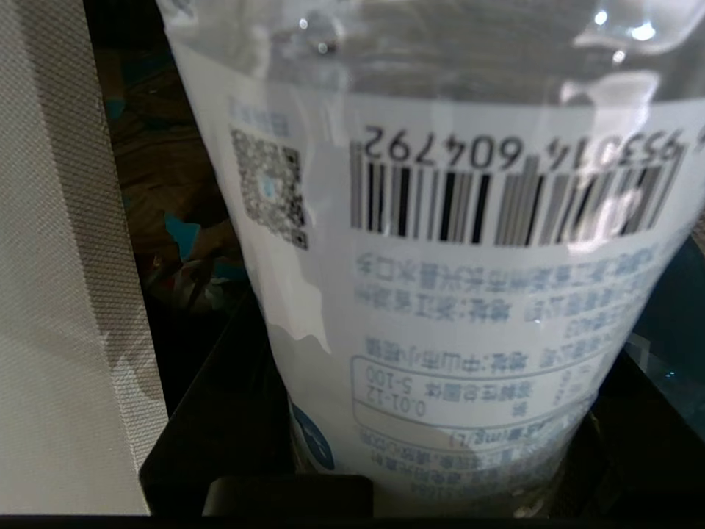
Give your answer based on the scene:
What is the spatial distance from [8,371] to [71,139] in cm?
9.8

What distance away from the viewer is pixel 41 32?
0.11m

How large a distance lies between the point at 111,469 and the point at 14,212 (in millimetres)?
97

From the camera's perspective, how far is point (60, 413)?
0.17 metres

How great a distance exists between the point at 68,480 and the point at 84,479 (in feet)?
0.04

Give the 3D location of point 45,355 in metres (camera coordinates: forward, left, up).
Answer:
(0.155, 0.098, -0.029)

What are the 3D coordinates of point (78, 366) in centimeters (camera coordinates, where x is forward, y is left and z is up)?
(15.1, 8.5, -3.2)

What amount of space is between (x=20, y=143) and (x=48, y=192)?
0.043 ft

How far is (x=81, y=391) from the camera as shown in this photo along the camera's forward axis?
0.16m

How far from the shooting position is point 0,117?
0.12 metres

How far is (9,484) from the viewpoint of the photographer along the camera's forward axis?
22.0cm

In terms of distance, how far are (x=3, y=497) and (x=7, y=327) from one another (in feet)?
0.43

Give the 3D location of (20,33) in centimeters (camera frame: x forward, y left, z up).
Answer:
(10.8, 7.3, 5.1)

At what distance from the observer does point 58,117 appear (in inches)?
4.60

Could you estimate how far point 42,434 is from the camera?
0.18 metres

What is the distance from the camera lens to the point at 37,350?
0.15 meters

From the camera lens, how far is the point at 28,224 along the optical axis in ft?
0.43
